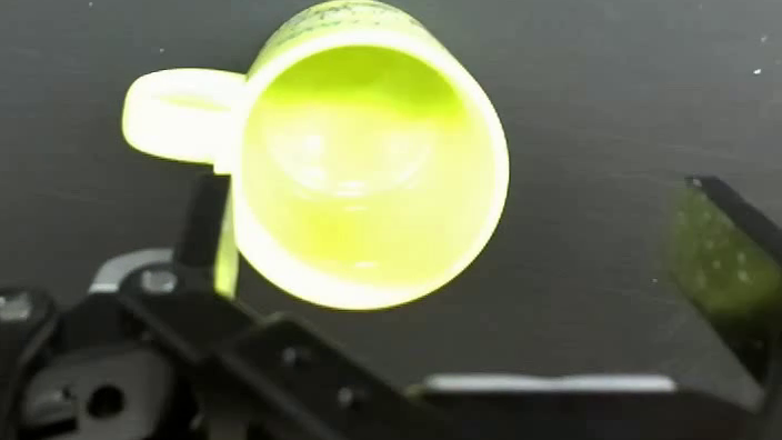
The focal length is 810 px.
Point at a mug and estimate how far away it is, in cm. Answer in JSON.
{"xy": [353, 135], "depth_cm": 32.1}
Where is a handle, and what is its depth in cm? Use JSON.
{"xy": [181, 101], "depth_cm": 27.1}
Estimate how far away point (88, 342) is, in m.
0.111
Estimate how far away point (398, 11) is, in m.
0.309
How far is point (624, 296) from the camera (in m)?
0.348
